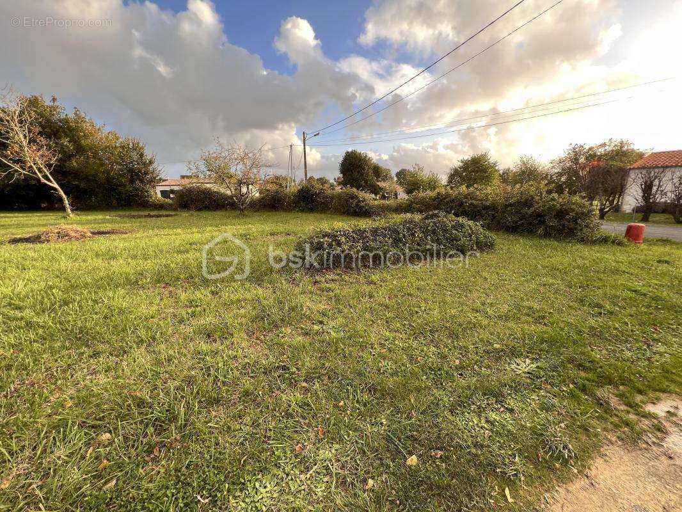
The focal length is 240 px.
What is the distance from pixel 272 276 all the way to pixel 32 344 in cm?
270

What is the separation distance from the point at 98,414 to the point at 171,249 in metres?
4.94

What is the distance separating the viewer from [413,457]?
152 cm

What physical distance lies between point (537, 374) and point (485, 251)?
484 cm

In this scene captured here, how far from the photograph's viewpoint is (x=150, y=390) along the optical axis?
1.96 m

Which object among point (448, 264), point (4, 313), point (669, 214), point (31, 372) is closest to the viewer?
point (31, 372)

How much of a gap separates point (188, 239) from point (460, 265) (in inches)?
286

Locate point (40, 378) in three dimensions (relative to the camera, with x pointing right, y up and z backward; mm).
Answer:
(-2493, -1017, -2027)

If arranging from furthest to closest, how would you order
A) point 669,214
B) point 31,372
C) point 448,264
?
point 669,214 → point 448,264 → point 31,372

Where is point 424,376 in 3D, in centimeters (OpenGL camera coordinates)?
(74, -107, -217)

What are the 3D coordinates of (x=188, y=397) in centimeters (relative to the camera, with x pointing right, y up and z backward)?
(-119, -111, -191)

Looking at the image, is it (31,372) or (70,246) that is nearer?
(31,372)

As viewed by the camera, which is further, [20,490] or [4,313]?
[4,313]

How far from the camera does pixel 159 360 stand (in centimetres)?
229

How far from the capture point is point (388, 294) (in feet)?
12.6

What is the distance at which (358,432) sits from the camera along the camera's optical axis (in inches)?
66.5

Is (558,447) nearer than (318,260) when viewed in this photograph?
Yes

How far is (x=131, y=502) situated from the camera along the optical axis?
127 centimetres

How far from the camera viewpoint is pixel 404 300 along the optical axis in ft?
11.9

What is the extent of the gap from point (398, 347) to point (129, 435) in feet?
7.35

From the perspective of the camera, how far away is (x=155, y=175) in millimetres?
20203

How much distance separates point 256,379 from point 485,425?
5.95 feet

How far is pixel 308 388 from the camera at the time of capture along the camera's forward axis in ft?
6.78
